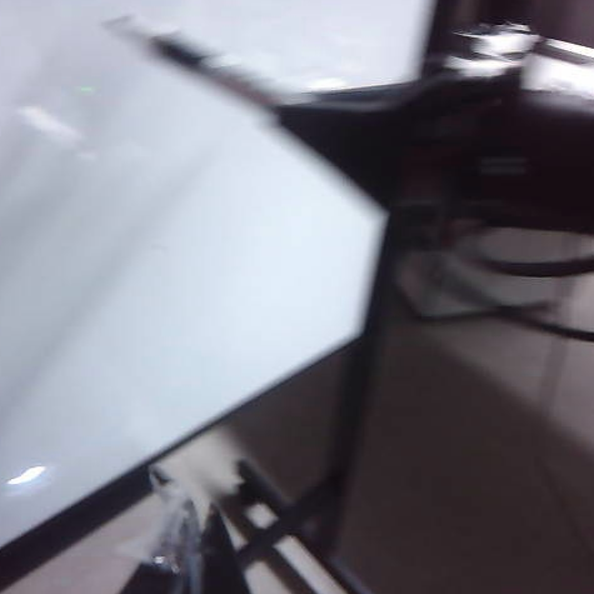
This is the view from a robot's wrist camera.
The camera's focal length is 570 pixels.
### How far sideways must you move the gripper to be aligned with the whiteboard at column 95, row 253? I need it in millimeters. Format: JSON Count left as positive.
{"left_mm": 106}

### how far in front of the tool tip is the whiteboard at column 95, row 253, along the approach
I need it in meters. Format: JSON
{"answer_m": 0.307}

